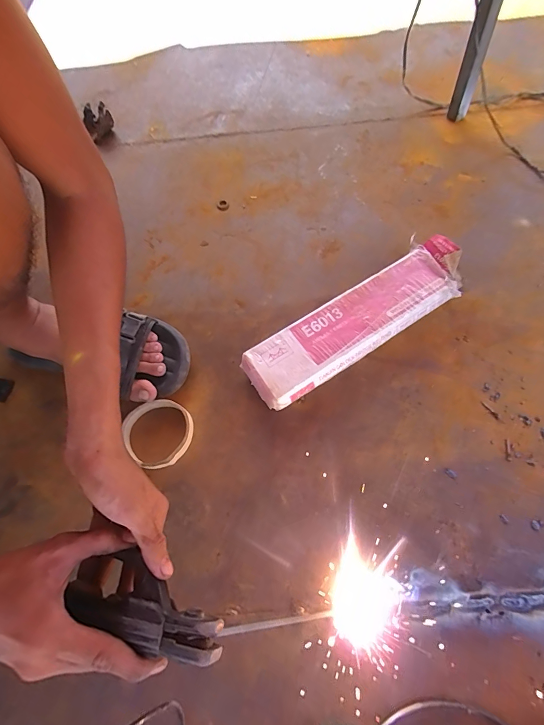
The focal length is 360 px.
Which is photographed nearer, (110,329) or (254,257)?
(110,329)

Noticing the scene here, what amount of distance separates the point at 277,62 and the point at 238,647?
3.421 ft

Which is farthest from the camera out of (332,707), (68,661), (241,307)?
(241,307)

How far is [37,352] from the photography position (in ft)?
1.480

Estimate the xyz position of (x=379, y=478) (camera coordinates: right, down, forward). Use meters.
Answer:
(0.128, 0.137, 0.426)

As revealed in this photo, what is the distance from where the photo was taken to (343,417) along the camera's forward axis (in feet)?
1.505

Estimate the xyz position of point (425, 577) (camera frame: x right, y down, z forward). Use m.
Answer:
(0.159, 0.223, 0.374)

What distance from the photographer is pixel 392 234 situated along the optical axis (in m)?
0.557

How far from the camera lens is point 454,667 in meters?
0.357

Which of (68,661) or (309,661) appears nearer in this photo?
(68,661)

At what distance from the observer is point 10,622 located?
0.261 metres

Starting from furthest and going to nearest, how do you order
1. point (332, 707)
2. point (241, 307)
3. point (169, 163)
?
point (169, 163)
point (241, 307)
point (332, 707)

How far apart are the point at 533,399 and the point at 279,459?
33.8 cm

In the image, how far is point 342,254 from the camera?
0.559 metres

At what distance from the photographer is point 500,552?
0.390 m

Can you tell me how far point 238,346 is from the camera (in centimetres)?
51.6

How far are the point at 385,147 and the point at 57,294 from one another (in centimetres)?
63.6

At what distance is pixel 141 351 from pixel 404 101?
70.6cm

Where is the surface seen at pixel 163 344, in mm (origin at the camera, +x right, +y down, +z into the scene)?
(-153, -25, 503)

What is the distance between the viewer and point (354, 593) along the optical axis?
38.4cm

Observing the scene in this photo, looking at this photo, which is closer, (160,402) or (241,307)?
(160,402)

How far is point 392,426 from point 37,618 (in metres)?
0.385

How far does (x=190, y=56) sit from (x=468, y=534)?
1085 mm
